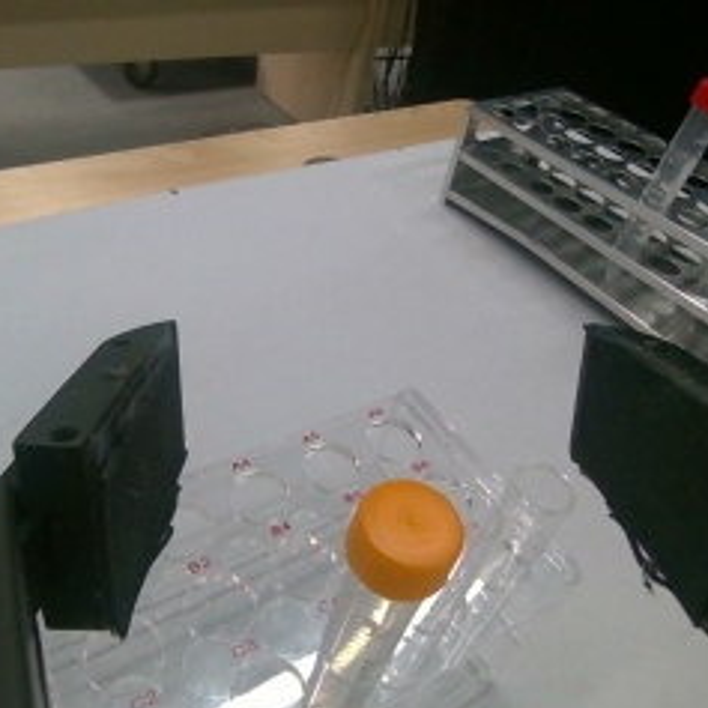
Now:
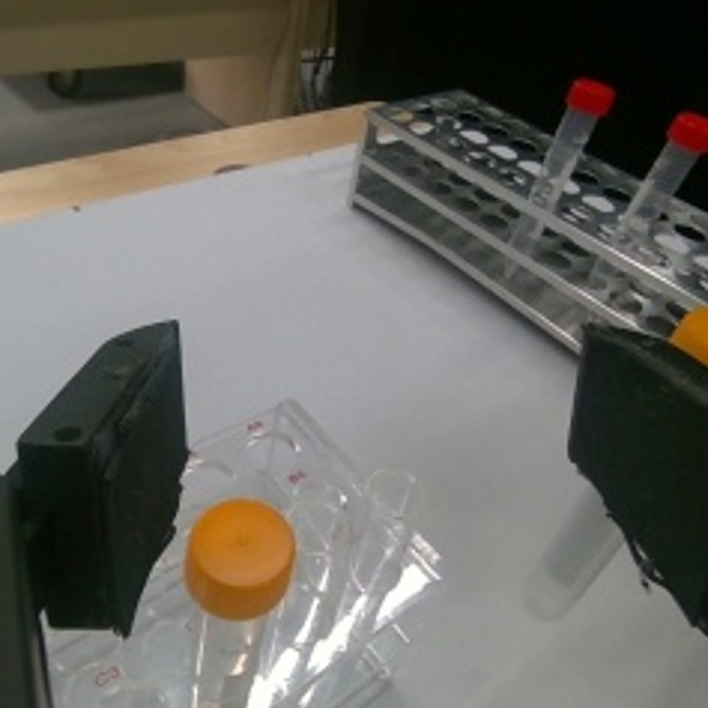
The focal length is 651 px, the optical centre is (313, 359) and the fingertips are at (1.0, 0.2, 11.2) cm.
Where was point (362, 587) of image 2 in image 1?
[492, 581]
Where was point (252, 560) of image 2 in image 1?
[423, 539]
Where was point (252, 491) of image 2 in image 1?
[388, 475]
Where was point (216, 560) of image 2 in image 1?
[386, 537]
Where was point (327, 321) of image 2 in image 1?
[421, 316]
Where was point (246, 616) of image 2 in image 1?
[411, 597]
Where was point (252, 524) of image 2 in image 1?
[420, 504]
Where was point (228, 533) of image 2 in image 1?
[397, 511]
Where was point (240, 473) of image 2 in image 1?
[363, 458]
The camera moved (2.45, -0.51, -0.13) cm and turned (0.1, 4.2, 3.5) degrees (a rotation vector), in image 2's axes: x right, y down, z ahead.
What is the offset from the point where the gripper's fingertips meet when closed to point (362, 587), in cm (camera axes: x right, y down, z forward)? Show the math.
Same point in image 1: (492, 581)
Lens distortion: small
With the camera's turn undone = (492, 581) rotated by (-0.1, -4.2, -3.5) degrees = (455, 569)
Disparity in x = 455 - 362 = 93 px
Pixels from centre = 455 - 313 = 142 px
Depth = (focal length · move right - pixels from centre · move ahead) / disparity = (651 · 2.45 - 142 · (-0.13)) / 93 = (1594.95 - (-18.46)) / 93 = 1613.41 / 93 = 17.3 cm
Right of the camera = (x - centre x) · depth / focal length = (362 - 313) · 17.3 / 651 = 1.3 cm
Down from the camera = (y - centre y) · depth / focal length = (587 - 359) · 17.3 / 651 = 6.1 cm
From the fingertips = (right, down, depth) - fingertips = (1.3, 6.1, 17.3) - (1.0, 0.2, 11.2) = (0.3, 5.9, 6.1) cm
Between the fingers? no
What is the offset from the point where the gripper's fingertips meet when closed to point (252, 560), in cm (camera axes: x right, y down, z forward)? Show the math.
Same point in image 1: (423, 539)
Lens distortion: small
With the camera's turn undone = (423, 539) rotated by (-0.1, -4.2, -3.5) degrees = (385, 533)
Disparity in x = 385 - 252 = 133 px
Pixels from centre = 385 - 313 = 72 px
Depth = (focal length · move right - pixels from centre · move ahead) / disparity = (651 · 2.45 - 72 · (-0.13)) / 133 = (1594.95 - (-9.36)) / 133 = 1604.31 / 133 = 12.1 cm
Right of the camera = (x - centre x) · depth / focal length = (252 - 313) · 12.1 / 651 = -1.1 cm
Down from the camera = (y - centre y) · depth / focal length = (560 - 359) · 12.1 / 651 = 3.7 cm
From the fingertips = (right, down, depth) - fingertips = (-1.1, 3.7, 12.1) - (1.0, 0.2, 11.2) = (-2.1, 3.5, 0.9) cm
Between the fingers? no
